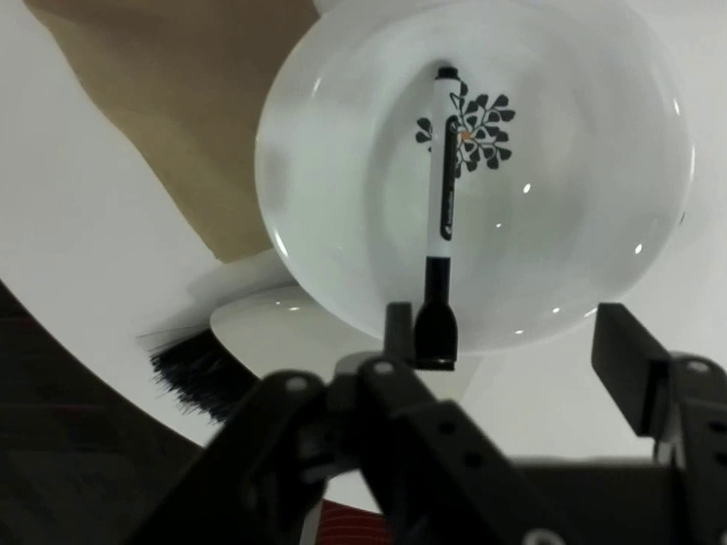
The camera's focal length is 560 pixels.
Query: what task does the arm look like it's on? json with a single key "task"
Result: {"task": "picking up the marker from the bowl or placing it there"}
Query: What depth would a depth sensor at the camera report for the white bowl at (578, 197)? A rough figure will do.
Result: 23 cm
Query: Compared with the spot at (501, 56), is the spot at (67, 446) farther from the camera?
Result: yes
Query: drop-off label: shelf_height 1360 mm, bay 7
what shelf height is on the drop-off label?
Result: The shelf height is 1360 mm.
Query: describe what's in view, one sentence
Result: A black gripper is over a white table holding a white bowl with a marker in it, next to a black-bristled brush and a piece of brown paper-like material.
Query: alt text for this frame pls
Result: A black and white marker rests in a white bowl with a leafy print, seen past a black gripper.
